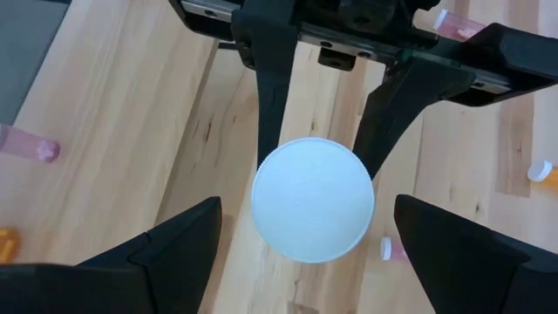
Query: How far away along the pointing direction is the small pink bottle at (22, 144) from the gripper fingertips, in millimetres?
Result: Approximately 144 millimetres.
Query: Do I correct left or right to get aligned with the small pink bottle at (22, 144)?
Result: That's left.
